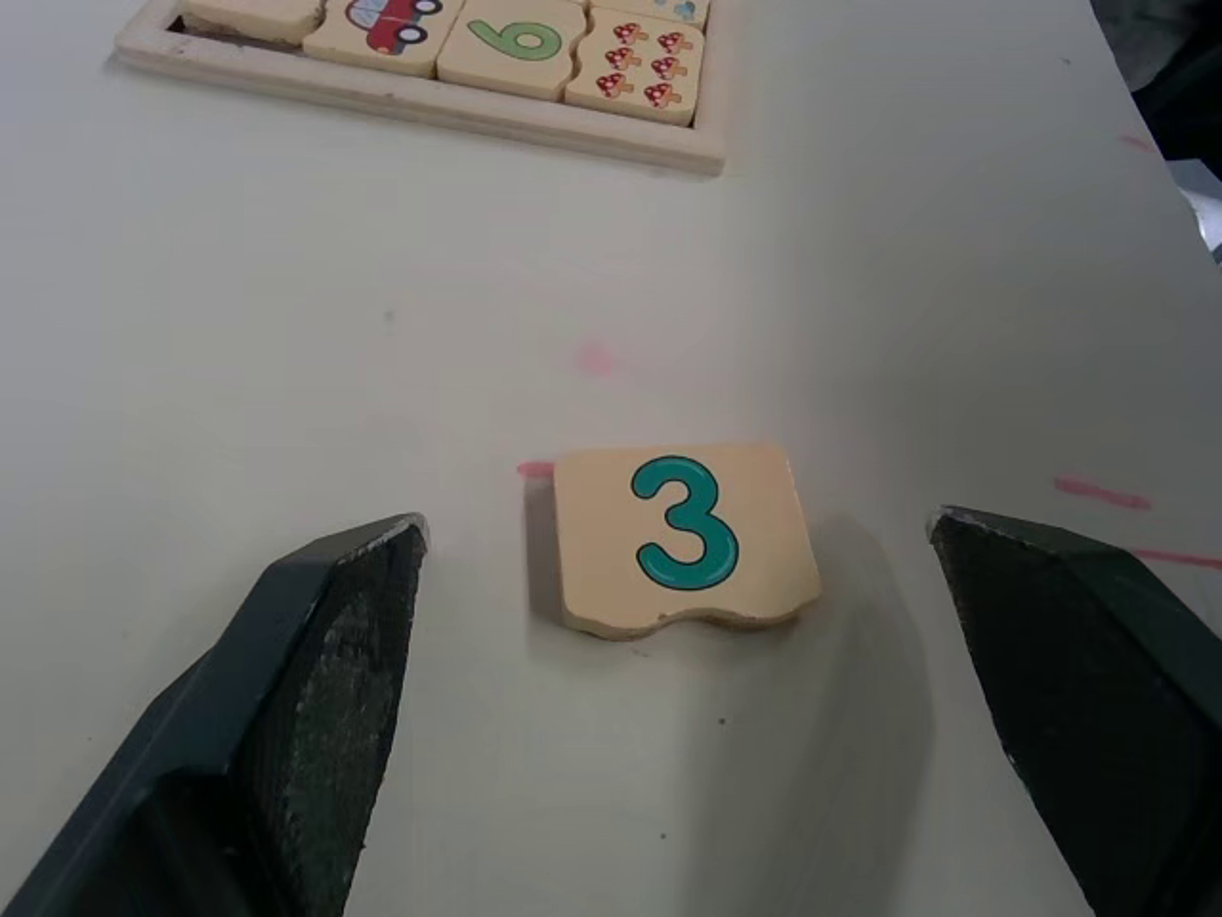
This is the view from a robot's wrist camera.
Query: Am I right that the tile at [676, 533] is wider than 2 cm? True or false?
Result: True
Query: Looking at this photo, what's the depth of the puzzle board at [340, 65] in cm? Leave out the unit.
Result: 15.4
